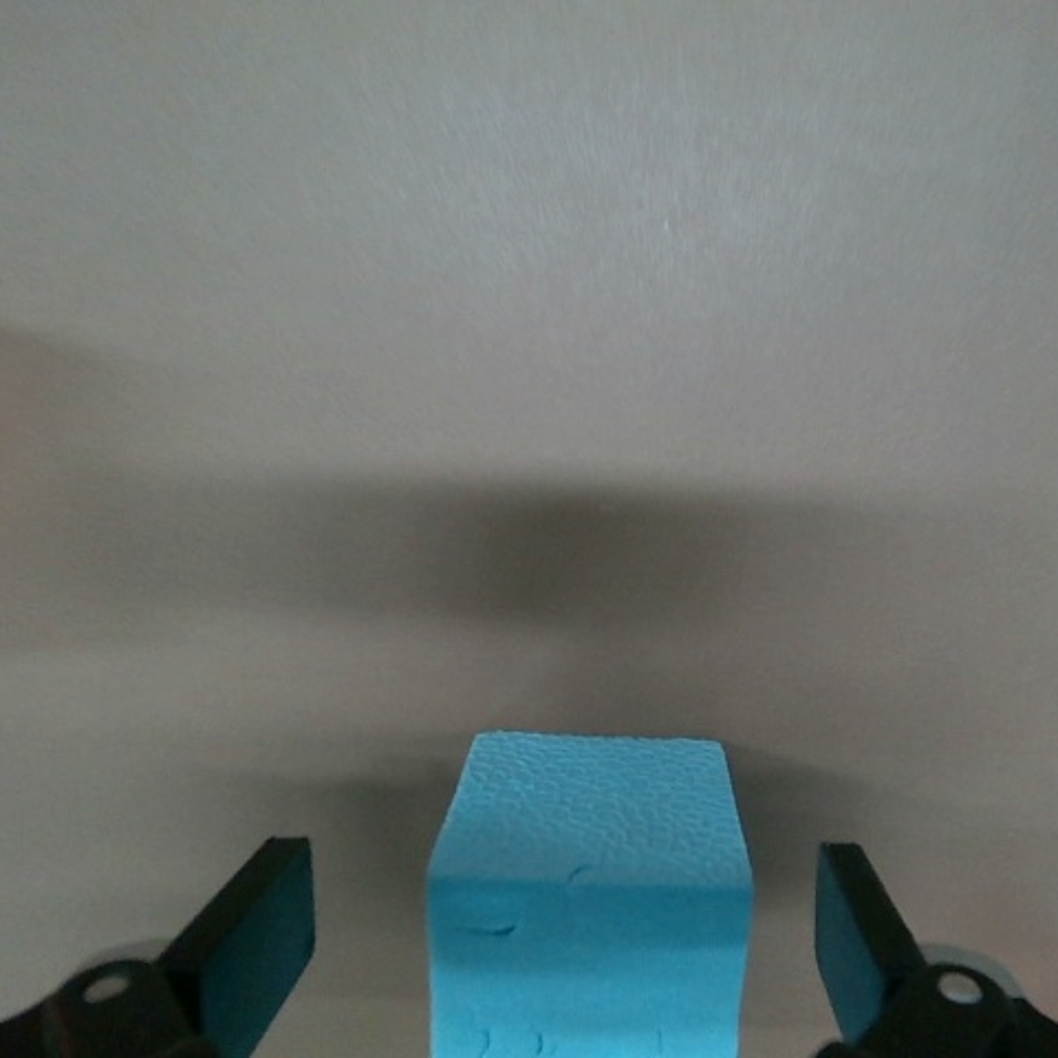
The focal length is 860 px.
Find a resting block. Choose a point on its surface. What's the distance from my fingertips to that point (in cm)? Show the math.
Where the fingertips would meet: pixel (568, 861), depth ≈ 16.4 cm
Resting block: pixel (587, 869), depth ≈ 15.2 cm
Ahead = object depth - fingertip depth = 15.2 - 16.4 = -1.2 cm
Right of the fingertips ≈ 0.4 cm
Down from the fingertips ≈ -0.3 cm
Distance = sqrt(ahead^2 + right^2 + down^2) = sqrt((-1.2)^2 + 0.4^2 + (-0.3)^2) = 1.3 cm
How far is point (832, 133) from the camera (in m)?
0.175
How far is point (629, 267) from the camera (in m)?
0.180
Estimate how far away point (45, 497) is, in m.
0.188
